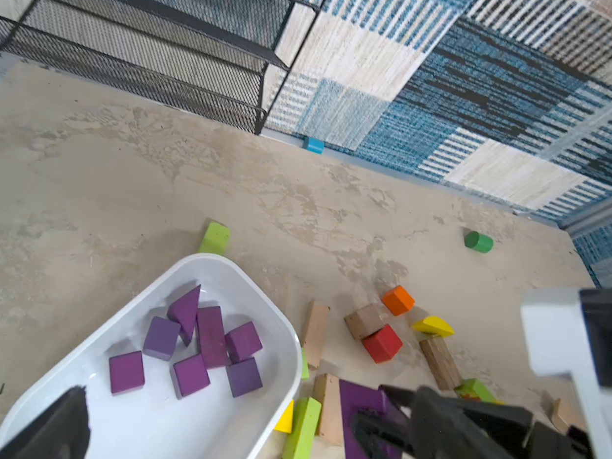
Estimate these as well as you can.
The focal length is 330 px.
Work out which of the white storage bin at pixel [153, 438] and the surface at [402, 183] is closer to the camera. The closer one is the white storage bin at pixel [153, 438].
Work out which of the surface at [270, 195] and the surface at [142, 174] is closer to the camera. The closer one is the surface at [142, 174].
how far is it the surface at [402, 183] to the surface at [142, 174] Looks like 449 millimeters.
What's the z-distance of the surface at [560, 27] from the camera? Around 491 millimeters.
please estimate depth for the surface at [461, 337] Approximately 528 millimeters.
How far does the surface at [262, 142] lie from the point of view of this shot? Around 531 millimeters.
